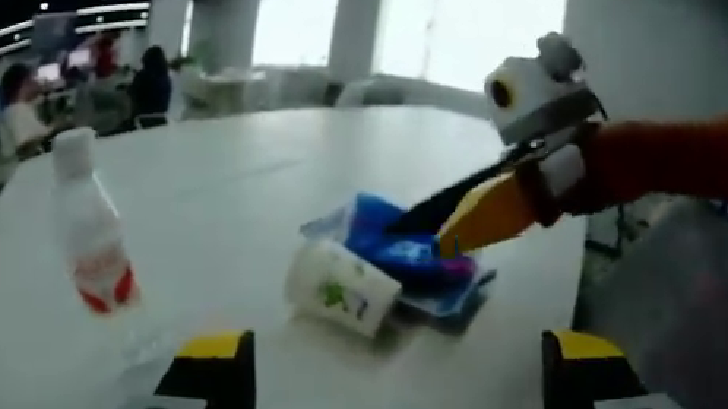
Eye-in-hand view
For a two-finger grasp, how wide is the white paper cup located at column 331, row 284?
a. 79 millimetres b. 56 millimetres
b. 56 millimetres
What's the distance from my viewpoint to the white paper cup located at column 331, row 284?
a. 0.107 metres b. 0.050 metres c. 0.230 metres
c. 0.230 metres
